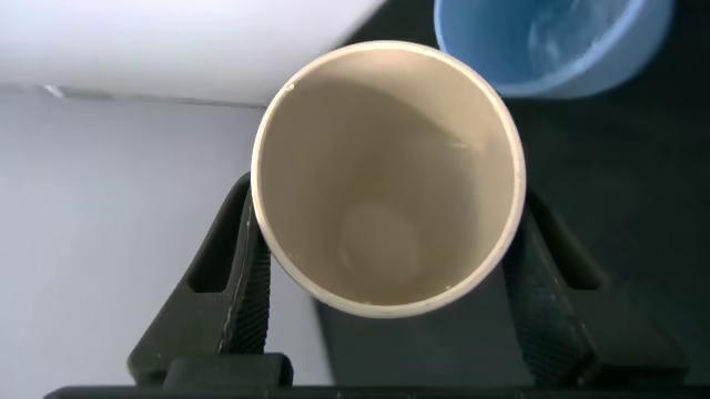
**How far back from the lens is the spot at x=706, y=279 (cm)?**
17.5

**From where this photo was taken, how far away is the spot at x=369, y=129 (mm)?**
127

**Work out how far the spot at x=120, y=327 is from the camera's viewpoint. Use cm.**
33.1

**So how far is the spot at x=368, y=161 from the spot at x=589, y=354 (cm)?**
9.1

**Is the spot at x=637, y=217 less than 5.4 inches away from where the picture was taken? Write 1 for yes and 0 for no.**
0

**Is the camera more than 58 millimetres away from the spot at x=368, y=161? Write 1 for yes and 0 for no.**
1

